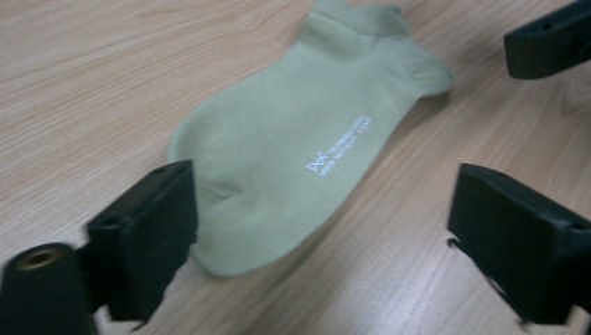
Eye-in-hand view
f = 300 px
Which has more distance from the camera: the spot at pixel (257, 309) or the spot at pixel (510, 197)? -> The spot at pixel (257, 309).
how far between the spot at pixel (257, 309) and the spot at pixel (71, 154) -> Approximately 10.9 centimetres.
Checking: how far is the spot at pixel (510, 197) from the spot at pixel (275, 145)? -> Approximately 10.1 centimetres.
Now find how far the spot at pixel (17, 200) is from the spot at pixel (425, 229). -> Approximately 18.2 centimetres.
